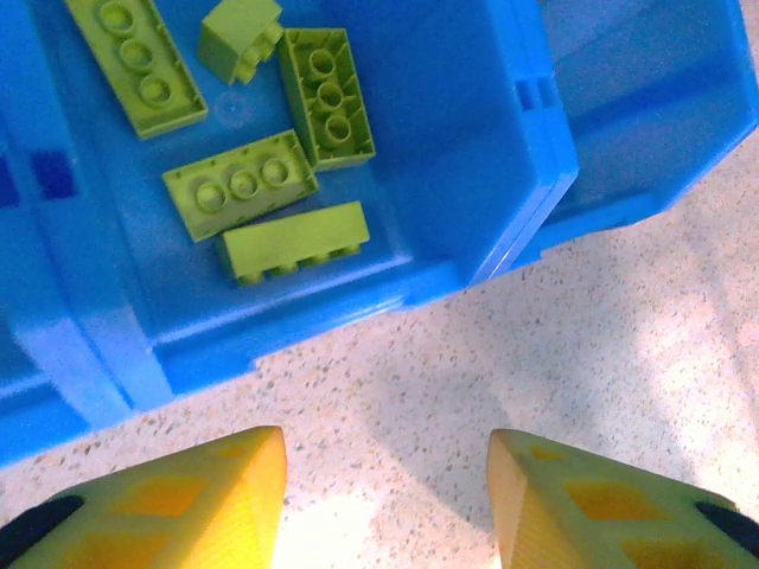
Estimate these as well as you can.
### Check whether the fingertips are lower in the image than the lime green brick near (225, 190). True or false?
True.

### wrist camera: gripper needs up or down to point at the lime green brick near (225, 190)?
Up.

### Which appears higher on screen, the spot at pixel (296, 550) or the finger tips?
The finger tips.

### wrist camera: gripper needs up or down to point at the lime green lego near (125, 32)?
Up.

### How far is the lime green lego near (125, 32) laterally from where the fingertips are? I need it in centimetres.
11.0 cm left.

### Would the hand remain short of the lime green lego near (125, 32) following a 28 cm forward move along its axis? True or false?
False.

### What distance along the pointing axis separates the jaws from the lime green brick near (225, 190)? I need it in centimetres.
~13.4 cm.

